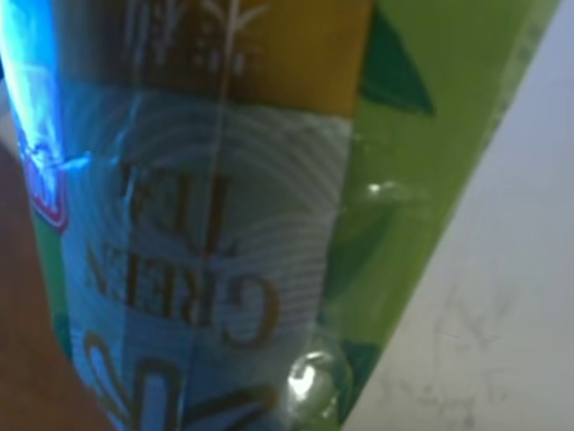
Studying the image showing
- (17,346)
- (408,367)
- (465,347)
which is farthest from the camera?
(408,367)

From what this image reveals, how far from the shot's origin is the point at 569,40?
0.477ft

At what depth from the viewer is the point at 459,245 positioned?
0.735 feet

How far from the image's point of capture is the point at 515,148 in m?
0.18

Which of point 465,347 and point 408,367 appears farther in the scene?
point 408,367

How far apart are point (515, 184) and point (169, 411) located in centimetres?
17.0

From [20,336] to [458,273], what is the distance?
0.709 feet

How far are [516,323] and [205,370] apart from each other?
25.3 cm

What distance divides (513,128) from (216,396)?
0.15m

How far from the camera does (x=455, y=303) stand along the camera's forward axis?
264 millimetres

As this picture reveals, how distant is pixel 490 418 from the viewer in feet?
1.28

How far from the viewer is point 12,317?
200mm

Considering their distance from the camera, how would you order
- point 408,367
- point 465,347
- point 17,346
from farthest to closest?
point 408,367 > point 465,347 > point 17,346

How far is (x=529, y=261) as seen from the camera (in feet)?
0.74

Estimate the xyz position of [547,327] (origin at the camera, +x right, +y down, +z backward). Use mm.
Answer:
(142, 62, -270)

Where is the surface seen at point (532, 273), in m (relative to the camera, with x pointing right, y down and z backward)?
(0.116, 0.028, -0.234)

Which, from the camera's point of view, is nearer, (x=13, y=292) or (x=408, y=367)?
(x=13, y=292)

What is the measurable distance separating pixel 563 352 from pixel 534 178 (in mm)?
154

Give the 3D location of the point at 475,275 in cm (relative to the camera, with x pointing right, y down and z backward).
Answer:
(9.2, 3.0, -24.0)

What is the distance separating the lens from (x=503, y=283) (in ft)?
0.80

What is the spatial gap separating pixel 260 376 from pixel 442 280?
203 millimetres

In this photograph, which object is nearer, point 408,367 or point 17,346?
point 17,346

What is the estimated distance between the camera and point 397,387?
371mm
